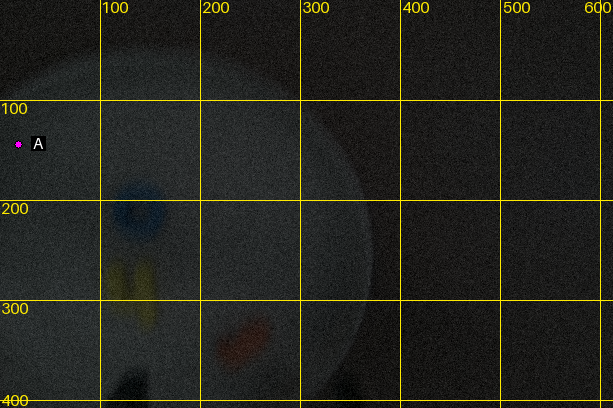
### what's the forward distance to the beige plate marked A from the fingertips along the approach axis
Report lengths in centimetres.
6.5 cm.

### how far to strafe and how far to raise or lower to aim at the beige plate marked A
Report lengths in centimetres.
Left 10.3 cm, up 8.7 cm.

